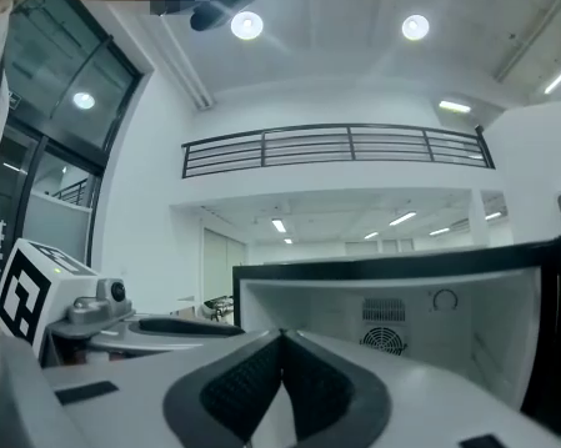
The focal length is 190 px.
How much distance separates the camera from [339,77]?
3.360 meters

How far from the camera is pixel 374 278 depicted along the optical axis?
0.585 feet

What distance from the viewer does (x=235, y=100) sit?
3.757 meters

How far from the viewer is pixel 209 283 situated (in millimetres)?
4523

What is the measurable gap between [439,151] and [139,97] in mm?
5340

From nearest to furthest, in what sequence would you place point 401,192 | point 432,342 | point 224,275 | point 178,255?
point 432,342
point 401,192
point 178,255
point 224,275

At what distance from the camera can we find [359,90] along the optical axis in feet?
11.369

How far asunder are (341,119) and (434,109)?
2393mm

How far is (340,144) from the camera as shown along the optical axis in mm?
3110

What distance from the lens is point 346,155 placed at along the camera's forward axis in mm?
3066

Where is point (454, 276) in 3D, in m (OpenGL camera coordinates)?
(0.160, -0.046, -0.131)

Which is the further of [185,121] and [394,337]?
[185,121]

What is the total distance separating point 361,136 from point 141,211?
12.620ft

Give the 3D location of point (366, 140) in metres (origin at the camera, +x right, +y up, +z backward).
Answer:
(1.542, 1.533, -3.092)

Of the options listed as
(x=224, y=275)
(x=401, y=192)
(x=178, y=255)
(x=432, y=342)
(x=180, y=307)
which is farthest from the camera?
(x=224, y=275)

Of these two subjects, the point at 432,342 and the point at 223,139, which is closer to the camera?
the point at 432,342

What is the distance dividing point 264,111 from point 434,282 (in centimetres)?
415.0

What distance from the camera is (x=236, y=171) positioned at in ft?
9.943

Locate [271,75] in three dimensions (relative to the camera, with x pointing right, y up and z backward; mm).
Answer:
(-193, 3067, -3357)

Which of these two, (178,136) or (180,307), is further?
(178,136)

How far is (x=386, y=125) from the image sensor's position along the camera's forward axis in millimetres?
3060

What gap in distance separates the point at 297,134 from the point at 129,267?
343.6cm

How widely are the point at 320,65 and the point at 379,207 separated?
10.654 ft
